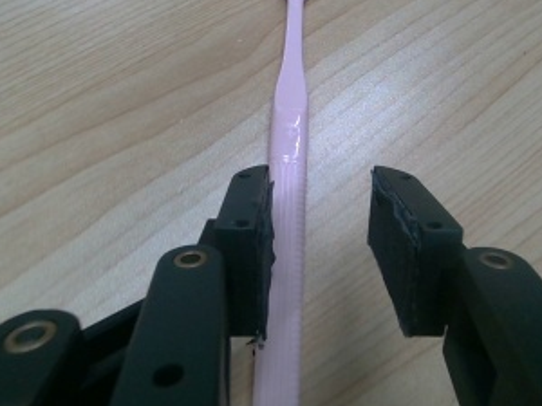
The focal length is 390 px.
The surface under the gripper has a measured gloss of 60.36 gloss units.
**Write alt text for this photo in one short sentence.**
Two dark gripper fingers stand open around a slim pink handle lying on a pale wood-grain surface.

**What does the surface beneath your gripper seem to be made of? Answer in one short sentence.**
It seems to be made of wood or a wood-look laminate.

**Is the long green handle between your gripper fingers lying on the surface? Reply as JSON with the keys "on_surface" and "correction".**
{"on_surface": true, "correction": "The handle is pale pink, not green."}

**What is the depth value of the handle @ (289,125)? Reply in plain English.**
It's roughly 13.8 cm from the lens.

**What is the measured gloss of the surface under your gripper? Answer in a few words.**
60.36 gloss units

